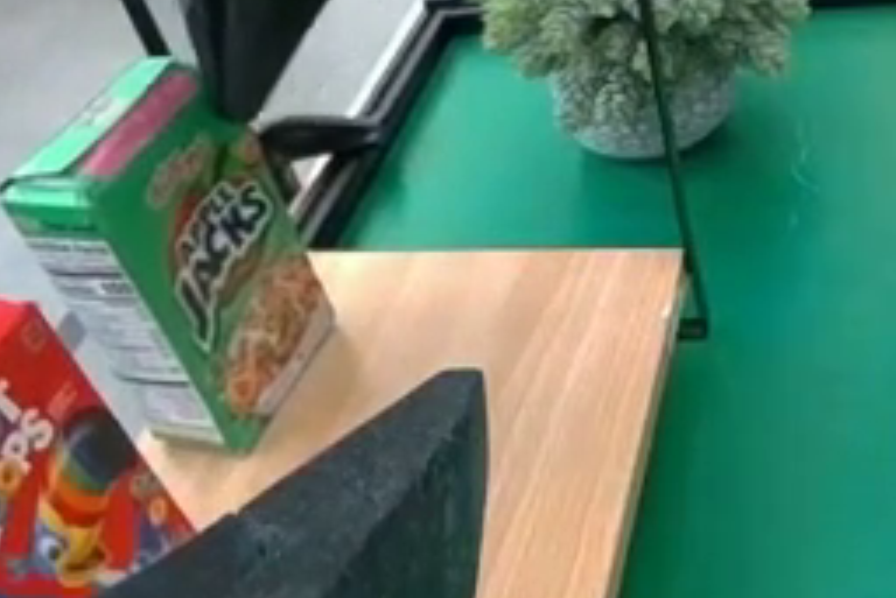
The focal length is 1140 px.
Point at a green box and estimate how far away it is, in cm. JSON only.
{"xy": [148, 211], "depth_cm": 35.5}
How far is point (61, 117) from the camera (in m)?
2.562
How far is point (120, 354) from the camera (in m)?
0.384
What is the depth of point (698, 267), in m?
0.460
